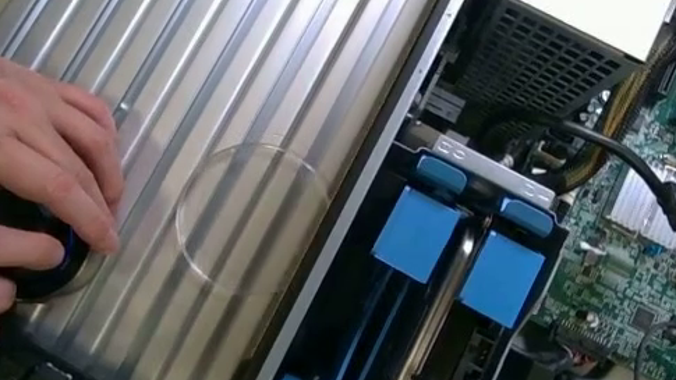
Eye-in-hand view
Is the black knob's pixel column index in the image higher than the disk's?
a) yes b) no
b
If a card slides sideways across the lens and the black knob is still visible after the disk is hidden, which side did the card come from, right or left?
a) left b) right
b
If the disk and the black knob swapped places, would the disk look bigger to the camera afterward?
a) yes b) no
b
